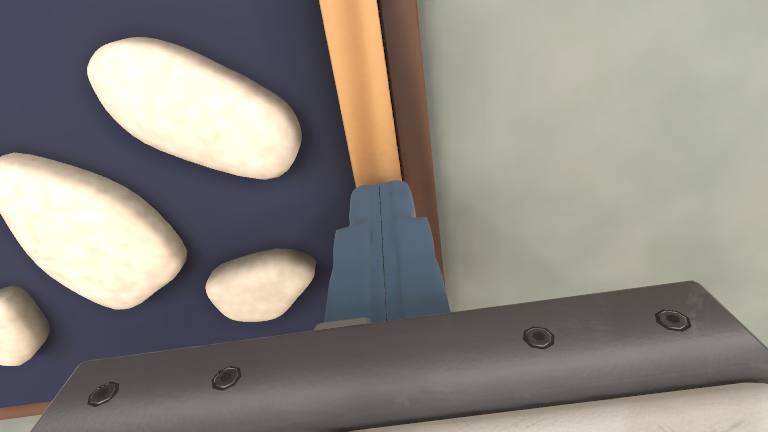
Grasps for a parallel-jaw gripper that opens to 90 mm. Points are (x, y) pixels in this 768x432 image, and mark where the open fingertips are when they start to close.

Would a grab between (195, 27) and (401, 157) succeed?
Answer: No

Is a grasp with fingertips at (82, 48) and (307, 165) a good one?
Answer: Yes

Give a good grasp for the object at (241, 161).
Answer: [[183, 174], [227, 36]]

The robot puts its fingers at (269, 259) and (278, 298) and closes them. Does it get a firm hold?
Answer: No

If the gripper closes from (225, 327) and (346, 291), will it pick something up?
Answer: No

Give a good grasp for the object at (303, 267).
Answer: [[254, 234], [276, 321]]

